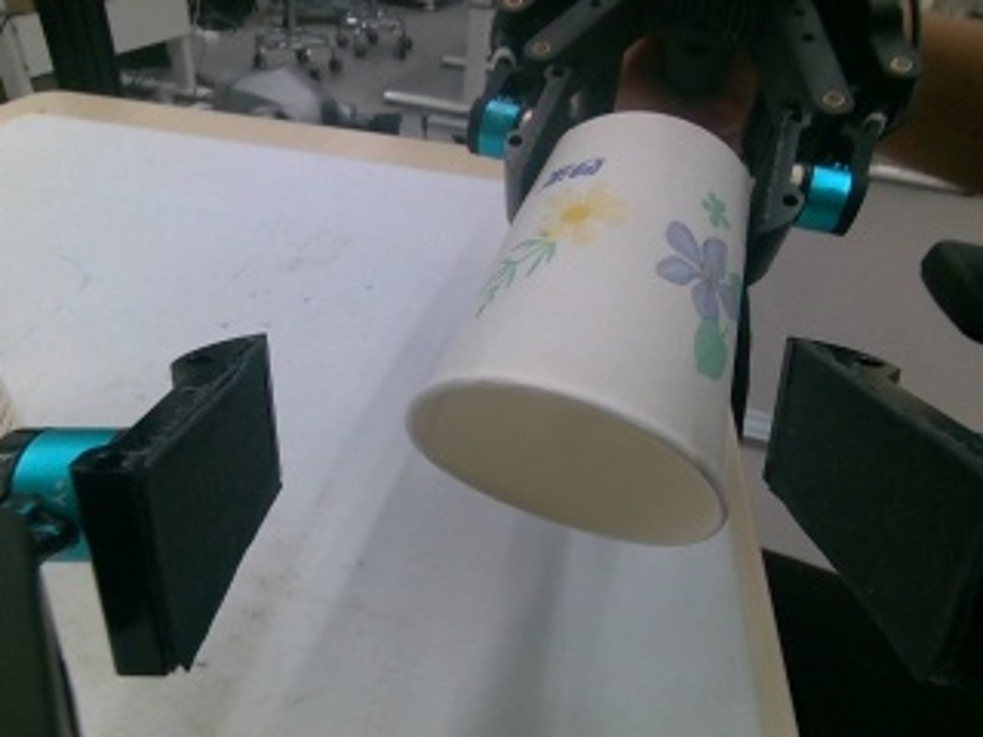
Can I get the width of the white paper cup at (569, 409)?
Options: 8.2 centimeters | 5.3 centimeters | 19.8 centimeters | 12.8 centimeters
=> 5.3 centimeters
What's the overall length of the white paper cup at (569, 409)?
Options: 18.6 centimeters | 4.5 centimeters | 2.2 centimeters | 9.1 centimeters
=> 9.1 centimeters
